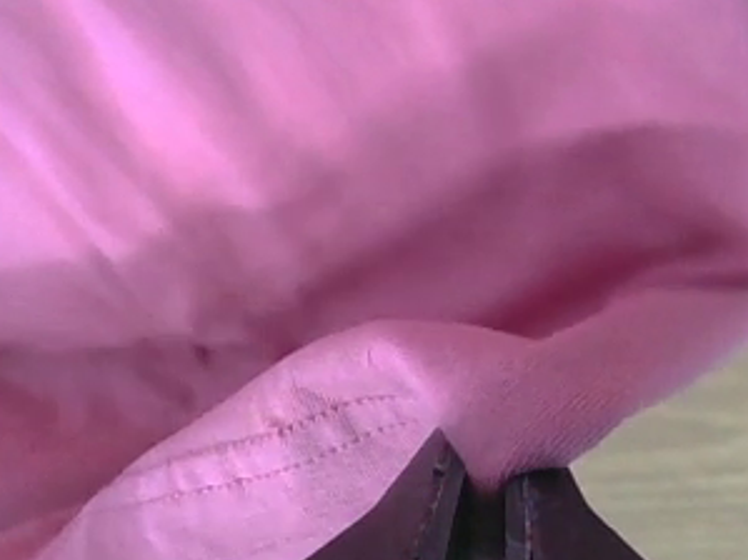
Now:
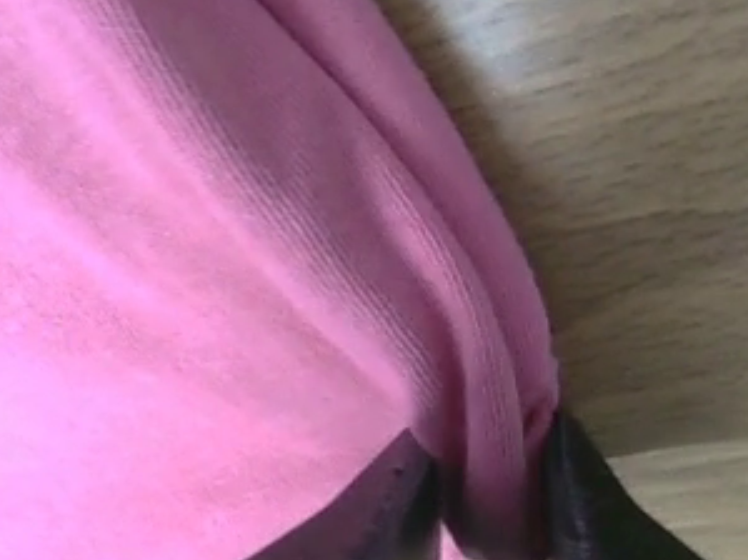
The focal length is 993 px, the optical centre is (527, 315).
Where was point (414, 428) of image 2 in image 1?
moved
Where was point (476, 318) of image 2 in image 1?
moved
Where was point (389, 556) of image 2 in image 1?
on the gripper
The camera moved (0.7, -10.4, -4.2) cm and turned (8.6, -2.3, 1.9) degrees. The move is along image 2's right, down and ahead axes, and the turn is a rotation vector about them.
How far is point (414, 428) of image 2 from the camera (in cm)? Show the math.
Same point in image 1: it moved, so can't triangulate
Depth ≈ 13.2 cm
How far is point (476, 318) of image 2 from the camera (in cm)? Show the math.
Same point in image 1: it moved, so can't triangulate
Depth ≈ 12.4 cm
